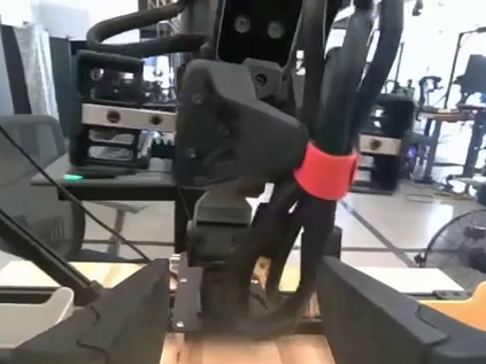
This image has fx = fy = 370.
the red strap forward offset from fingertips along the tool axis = 2.9 cm
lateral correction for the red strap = right: 2.9 cm
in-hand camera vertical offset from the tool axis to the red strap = up: 2.2 cm
